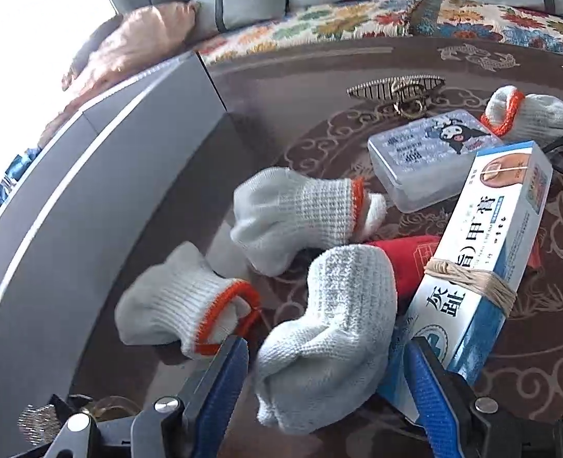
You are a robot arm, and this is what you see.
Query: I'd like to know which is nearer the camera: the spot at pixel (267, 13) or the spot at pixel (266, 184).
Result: spot at pixel (266, 184)
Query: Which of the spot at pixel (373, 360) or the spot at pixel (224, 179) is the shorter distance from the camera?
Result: spot at pixel (373, 360)
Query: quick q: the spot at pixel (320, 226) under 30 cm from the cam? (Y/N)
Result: Y
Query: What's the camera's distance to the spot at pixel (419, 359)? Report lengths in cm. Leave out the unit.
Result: 9.7
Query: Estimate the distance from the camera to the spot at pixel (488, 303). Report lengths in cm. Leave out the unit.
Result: 10.5
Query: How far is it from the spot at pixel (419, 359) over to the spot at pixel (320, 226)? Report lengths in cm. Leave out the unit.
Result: 10.6
